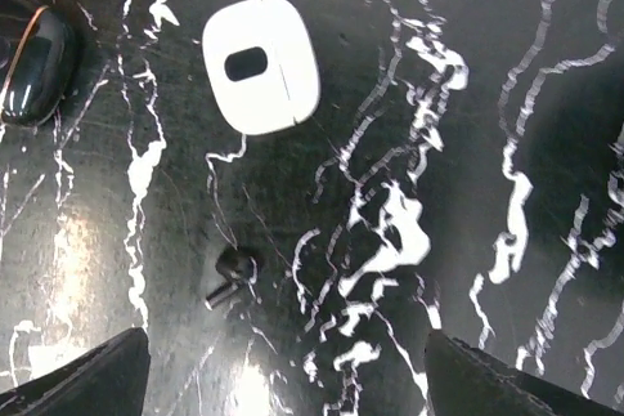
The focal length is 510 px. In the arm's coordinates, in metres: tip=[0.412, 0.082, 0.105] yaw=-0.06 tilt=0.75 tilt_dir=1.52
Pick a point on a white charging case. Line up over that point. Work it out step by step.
White charging case: at (261, 101)
Where the gripper would land: (285, 287)
Gap right in the image ~ -0.009 m
Gap up in the image ~ 0.082 m
Image right, in the arm's axes = (cos(yaw), sin(yaw)) = (cos(-0.06), sin(-0.06)) = (0.998, -0.060)
Image up, in the arm's axes = (-sin(yaw), cos(yaw)) = (0.060, 0.998)
Move = gap right * image right + gap up * image up = -0.009 * (0.998, -0.060) + 0.082 * (0.060, 0.998) = (-0.004, 0.082) m
Target = tip + move = (0.412, 0.082) + (-0.004, 0.082) = (0.408, 0.164) m
Distance to move = sqrt((-0.004)**2 + 0.082**2) = 0.082 m
Lined up before the move (within 0.02 m)? 0.082 >= 0.02, so no
